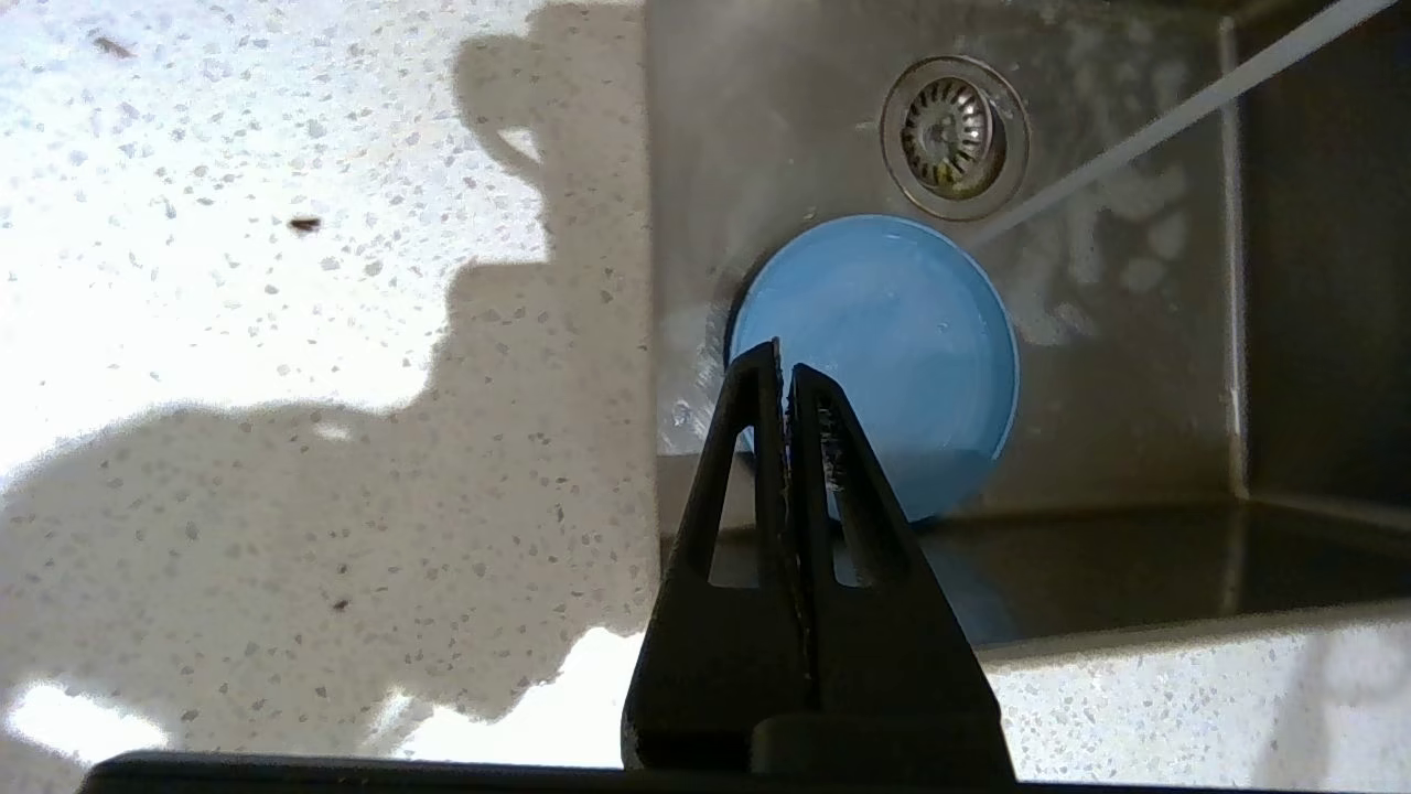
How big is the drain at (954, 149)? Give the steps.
True size ≈ 11.6 cm
Edges: (954, 56), (954, 218)
Apparent size = 218 - 56 = 162 px
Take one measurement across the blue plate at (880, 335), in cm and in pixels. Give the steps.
True size ≈ 19.7 cm
Edges: (783, 247), (1002, 445)
Apparent size = √((1002 - 783)² + (445 - 247)²) = 295 px
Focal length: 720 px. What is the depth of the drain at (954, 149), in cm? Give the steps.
Depth = focal length × true size / apparent size = 720 × 11.6 / 162 = 51.6 cm
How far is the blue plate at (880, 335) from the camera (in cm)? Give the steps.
Depth = focal length × true size / apparent size = 720 × 19.7 / 295 = 48.1 cm
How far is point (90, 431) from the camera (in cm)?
19.8
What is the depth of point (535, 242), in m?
0.23
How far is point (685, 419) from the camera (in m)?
0.46
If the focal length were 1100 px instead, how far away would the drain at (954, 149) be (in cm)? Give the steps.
Depth = focal length × true size / apparent size = 1100 × 11.6 / 162 = 78.8 cm
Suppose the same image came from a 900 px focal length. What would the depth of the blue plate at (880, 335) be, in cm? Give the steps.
Depth = focal length × true size / apparent size = 900 × 19.7 / 295 = 60.1 cm
